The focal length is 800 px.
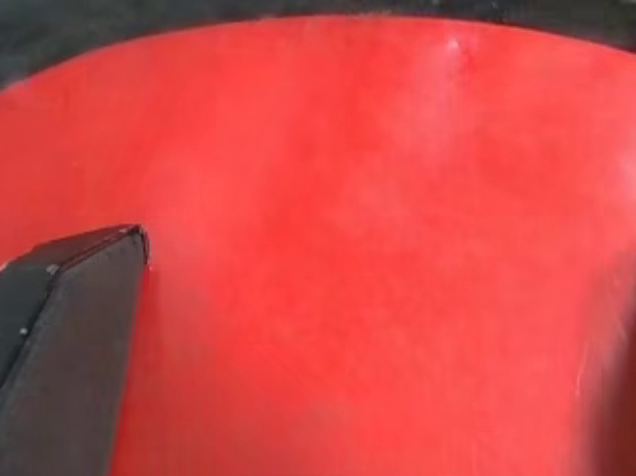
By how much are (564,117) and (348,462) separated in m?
0.059

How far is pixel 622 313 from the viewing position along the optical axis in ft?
0.333

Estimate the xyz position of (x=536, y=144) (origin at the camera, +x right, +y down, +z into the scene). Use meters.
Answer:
(0.031, -0.014, 0.114)

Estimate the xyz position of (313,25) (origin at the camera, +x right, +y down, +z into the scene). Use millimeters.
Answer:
(-1, -34, 126)

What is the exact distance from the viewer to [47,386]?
2.79 inches

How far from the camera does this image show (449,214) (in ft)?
0.357

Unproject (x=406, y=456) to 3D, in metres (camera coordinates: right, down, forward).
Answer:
(0.010, 0.026, 0.095)

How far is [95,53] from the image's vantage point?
12.3 cm

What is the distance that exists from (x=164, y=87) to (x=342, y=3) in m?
0.032

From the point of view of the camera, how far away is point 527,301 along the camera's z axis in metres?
0.103

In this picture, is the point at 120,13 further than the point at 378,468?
Yes

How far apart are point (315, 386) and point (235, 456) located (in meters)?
0.013

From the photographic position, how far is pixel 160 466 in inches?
3.69

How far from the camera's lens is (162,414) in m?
0.097

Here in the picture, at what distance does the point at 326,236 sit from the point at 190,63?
0.037 metres

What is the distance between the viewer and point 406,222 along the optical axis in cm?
10.9

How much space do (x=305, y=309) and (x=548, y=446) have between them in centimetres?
3.4

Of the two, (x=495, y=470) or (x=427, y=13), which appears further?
(x=427, y=13)

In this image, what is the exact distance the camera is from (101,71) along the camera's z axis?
12.2 cm
